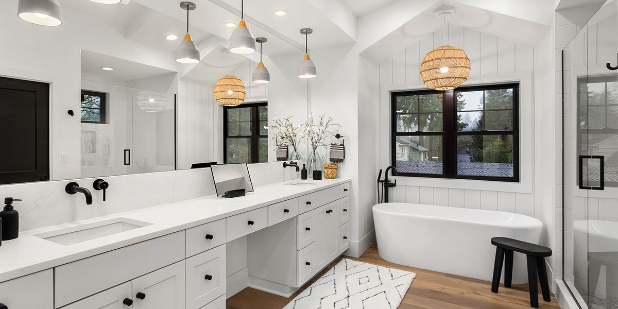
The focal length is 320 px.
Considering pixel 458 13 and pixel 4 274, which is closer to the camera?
pixel 4 274

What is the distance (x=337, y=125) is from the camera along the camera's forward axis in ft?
12.6

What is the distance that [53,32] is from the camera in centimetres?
160

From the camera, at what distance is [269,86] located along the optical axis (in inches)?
132

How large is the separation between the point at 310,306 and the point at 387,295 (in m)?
0.69

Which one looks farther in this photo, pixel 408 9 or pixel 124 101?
pixel 408 9

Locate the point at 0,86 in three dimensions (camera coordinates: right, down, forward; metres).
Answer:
(-1.36, -0.30, 1.42)

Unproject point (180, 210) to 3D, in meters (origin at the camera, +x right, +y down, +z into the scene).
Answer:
(-0.78, 0.34, 1.95)

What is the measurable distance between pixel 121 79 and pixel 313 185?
77.1 inches

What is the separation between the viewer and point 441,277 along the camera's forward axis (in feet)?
10.3

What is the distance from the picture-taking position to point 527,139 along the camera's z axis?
11.8 feet

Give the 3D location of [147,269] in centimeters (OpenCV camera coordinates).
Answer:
(-73, 52, 145)

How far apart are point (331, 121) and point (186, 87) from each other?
1918 millimetres

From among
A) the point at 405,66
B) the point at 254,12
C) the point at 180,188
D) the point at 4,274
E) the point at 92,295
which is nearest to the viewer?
the point at 4,274

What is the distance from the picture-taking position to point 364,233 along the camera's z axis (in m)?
3.96

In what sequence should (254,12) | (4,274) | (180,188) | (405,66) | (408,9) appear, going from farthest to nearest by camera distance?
(405,66) → (408,9) → (254,12) → (180,188) → (4,274)

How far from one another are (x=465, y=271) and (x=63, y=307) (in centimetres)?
320

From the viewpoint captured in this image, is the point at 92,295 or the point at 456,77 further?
the point at 456,77

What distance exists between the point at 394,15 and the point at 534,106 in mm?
1836

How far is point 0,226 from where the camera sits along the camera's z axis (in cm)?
125

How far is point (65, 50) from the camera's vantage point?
1.64 meters

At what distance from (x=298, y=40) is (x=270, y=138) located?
1.19 meters

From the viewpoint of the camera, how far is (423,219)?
3287 millimetres
